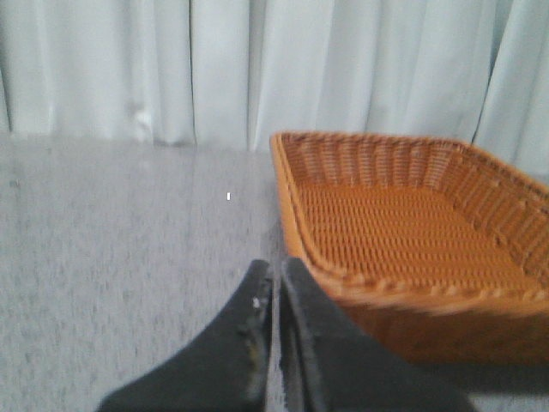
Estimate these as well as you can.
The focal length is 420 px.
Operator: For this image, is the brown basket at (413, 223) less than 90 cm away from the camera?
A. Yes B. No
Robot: A
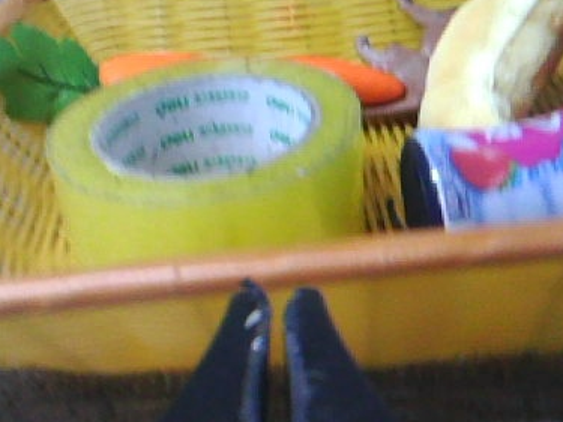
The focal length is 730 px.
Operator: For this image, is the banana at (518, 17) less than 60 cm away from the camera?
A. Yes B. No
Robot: A
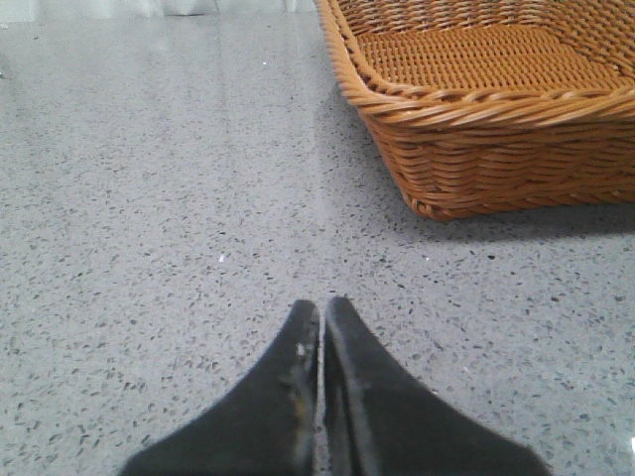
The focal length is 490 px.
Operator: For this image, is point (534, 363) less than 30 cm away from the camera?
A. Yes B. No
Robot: A
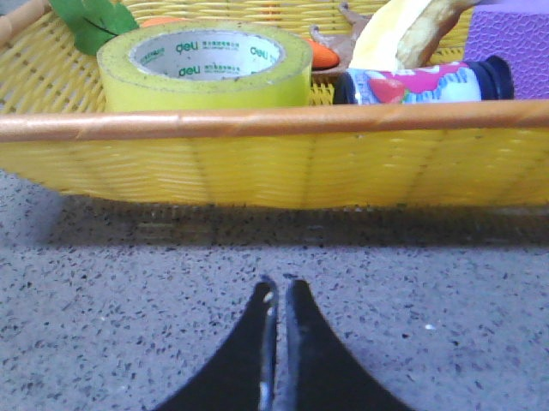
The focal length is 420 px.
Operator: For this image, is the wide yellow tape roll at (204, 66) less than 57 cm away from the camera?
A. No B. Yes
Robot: B
